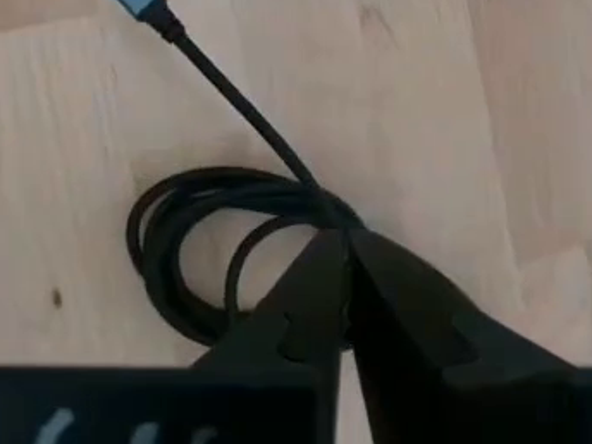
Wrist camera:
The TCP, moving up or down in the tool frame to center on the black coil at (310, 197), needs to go 2.8 cm down.
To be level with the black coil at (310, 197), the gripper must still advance 8.7 cm.
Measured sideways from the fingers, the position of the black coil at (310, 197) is 0.2 cm to the left.
